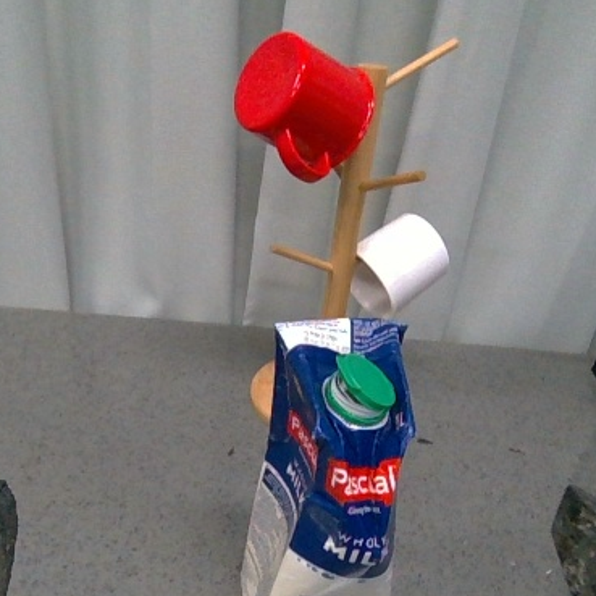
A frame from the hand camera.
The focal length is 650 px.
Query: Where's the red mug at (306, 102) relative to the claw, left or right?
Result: right
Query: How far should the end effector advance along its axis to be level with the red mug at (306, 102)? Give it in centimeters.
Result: 36.4
